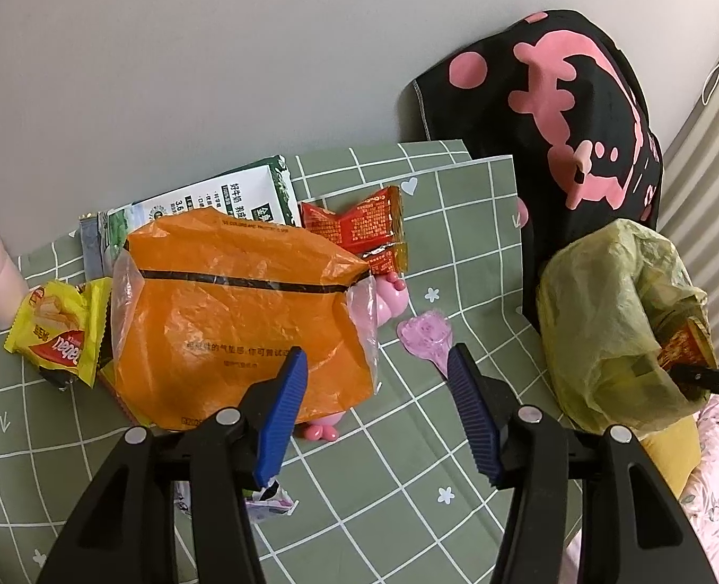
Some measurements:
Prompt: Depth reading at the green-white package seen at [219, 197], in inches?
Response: About 8.3 inches.

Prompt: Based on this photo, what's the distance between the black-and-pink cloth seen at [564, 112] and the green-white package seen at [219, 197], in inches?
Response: About 12.9 inches.

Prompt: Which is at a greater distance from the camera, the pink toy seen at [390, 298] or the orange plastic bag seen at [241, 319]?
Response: The pink toy.

